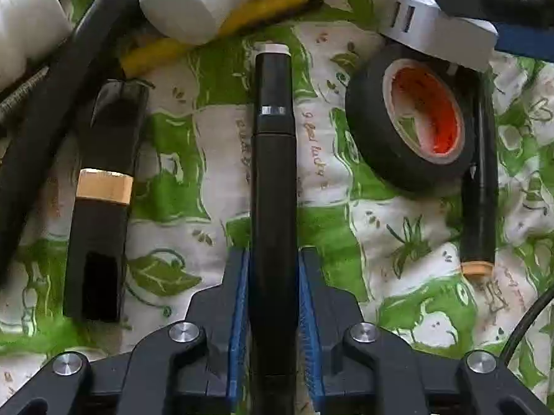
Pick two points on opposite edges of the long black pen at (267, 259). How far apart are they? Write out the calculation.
Actual span ≈ 1.3 cm
Endpoints: (250, 259), (296, 259)
Apparent span = 296 − 250 = 46 px
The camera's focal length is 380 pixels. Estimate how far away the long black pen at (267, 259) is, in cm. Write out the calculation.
Distance from the camera = focal length × actual span ÷ apparent span = 380 × 1.3 ÷ 46 = 10.7 cm
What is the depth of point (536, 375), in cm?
12.9
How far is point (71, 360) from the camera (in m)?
0.064
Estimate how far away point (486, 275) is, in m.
0.134
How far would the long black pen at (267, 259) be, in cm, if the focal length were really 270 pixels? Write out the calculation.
Distance from the camera = focal length × actual span ÷ apparent span = 270 × 1.3 ÷ 46 = 7.6 cm
